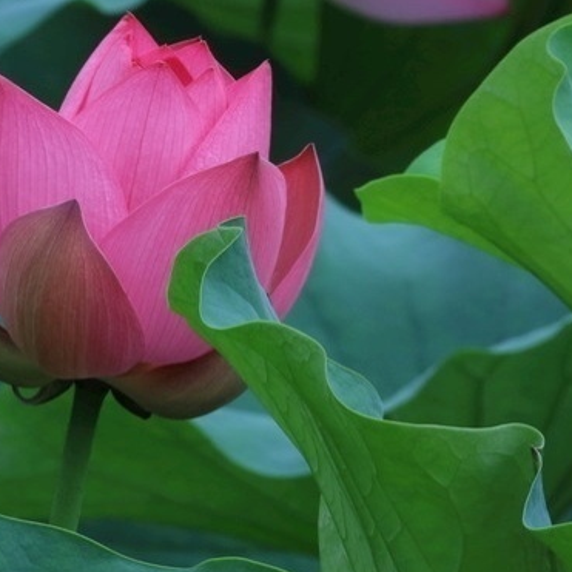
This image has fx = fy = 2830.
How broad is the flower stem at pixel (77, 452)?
0.9 cm.
